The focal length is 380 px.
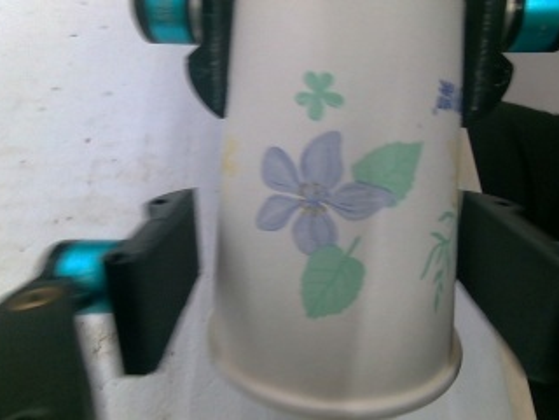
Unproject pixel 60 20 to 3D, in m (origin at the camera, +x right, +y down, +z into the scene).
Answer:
(-0.142, -0.123, 0.249)

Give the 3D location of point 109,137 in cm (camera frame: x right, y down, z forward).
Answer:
(-9.4, -4.0, 21.1)

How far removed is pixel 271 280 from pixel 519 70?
1.175 meters

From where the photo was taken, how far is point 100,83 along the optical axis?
0.226 metres

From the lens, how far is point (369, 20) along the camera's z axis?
63 millimetres

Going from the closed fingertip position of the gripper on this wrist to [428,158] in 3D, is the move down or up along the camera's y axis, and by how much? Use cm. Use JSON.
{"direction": "up", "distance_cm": 1.7}

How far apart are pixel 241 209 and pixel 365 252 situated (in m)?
0.024

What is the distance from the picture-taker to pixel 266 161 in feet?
0.226

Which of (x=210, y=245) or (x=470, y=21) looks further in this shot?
(x=210, y=245)

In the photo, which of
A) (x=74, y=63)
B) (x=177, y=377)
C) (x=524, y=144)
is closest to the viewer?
(x=177, y=377)

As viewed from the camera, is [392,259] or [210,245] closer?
[392,259]

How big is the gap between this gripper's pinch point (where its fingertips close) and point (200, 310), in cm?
8.6

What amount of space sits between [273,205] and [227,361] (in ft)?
0.110

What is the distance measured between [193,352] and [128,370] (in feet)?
0.312

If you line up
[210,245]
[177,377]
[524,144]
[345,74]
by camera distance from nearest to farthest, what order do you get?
[345,74] → [177,377] → [210,245] → [524,144]

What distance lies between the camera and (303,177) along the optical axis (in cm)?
6.7

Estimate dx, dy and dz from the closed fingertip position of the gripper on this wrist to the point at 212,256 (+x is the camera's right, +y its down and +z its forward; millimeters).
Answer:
(-45, 15, 69)

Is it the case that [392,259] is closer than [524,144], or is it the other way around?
[392,259]

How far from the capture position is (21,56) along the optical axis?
238mm

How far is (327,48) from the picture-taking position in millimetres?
64

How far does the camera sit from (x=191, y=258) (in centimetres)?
9.4

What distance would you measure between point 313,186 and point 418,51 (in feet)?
0.099

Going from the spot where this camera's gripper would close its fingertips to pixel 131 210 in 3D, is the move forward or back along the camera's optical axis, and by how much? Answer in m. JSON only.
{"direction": "forward", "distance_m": 0.080}

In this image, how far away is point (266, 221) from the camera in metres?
0.069

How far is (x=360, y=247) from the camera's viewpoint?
66mm

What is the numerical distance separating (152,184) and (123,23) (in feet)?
0.395

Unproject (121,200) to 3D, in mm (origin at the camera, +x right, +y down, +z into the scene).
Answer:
(-81, -5, 196)
